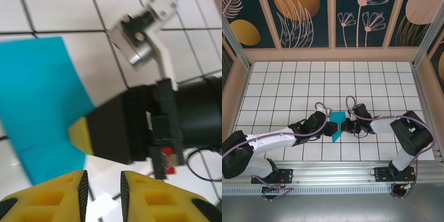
Please say distance from gripper finger tip until the sheet at (29, 92). Round it.
Answer:
approximately 12 cm
